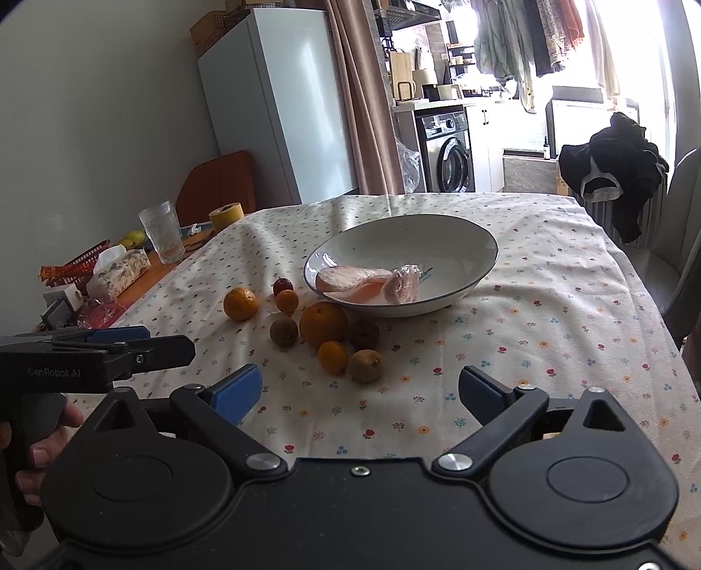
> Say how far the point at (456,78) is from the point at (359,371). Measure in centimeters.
~300.8 centimeters.
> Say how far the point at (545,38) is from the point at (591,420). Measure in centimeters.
~218.6 centimeters.
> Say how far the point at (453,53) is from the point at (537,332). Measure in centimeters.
~301.7 centimeters.
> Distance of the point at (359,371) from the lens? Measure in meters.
~0.238 meters.
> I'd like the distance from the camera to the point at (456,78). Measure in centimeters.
~237.5 centimeters.
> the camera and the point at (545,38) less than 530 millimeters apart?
No.
